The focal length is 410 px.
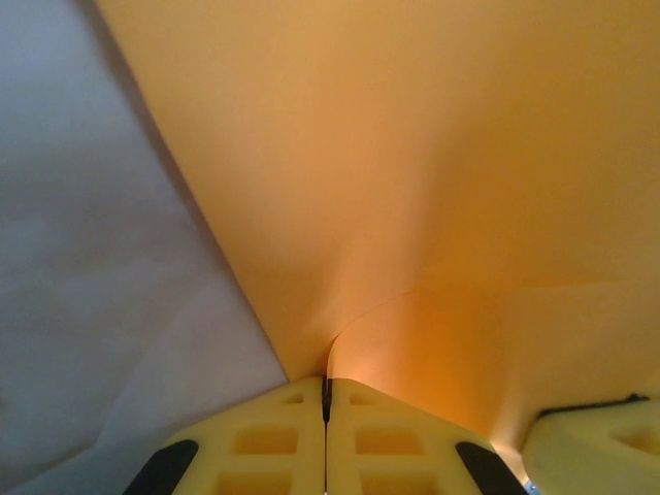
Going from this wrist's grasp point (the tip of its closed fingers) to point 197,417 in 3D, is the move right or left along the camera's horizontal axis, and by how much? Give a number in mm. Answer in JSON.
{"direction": "left", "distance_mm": 24}

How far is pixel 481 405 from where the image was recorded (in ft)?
0.256

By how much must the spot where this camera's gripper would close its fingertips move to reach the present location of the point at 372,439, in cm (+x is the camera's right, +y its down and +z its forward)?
(0.8, -0.1, -2.2)

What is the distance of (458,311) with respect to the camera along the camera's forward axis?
83mm

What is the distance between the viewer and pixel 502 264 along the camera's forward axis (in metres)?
0.079

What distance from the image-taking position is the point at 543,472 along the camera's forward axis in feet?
0.226

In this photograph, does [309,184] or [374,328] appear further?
[374,328]

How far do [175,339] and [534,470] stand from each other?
0.066 meters

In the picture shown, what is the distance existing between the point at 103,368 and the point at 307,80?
52 millimetres

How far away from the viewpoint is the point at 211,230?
6.1 centimetres

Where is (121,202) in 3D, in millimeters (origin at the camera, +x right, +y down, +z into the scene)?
(-26, -6, 51)

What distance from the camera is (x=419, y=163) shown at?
0.250 ft

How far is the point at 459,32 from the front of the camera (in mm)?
66

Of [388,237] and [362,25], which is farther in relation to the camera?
[388,237]

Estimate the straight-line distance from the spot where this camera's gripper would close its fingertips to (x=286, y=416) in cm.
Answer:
2.3

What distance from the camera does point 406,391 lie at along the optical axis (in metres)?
0.094

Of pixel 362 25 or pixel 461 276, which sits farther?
pixel 461 276

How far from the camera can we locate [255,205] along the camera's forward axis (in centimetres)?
6.3

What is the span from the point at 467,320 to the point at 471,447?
26 mm

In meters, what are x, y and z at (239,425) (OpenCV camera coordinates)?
(-0.014, 0.030, 0.069)

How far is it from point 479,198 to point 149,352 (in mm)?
66

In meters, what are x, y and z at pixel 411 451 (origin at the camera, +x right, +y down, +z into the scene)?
(0.015, 0.034, 0.068)

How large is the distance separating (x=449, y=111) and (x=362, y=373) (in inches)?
2.28

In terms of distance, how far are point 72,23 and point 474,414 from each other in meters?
0.087
